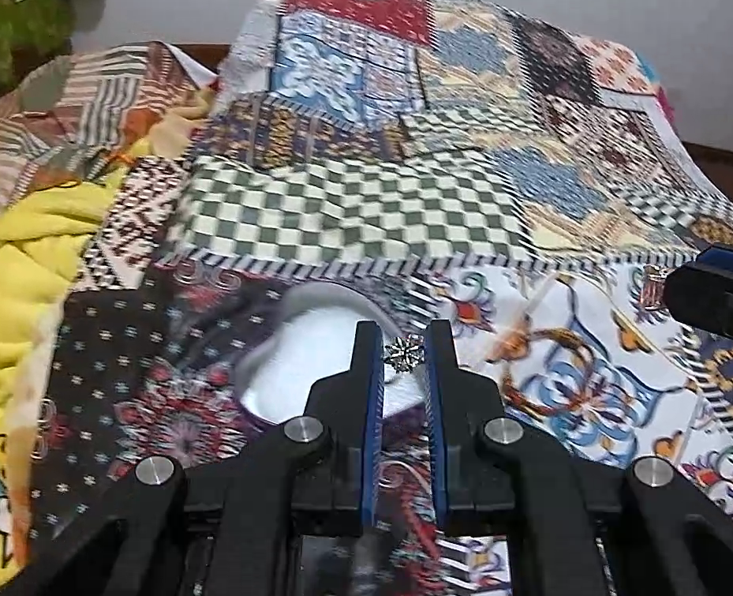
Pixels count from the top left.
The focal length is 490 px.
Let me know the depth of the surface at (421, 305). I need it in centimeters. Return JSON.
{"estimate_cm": 30.7}
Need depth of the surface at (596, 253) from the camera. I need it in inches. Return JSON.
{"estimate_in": 13.1}
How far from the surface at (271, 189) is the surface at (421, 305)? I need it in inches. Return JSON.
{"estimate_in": 5.5}
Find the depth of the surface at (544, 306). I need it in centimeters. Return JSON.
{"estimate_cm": 29.6}
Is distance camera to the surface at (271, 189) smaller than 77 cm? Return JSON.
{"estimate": true}
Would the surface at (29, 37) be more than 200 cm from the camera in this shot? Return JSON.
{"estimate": false}
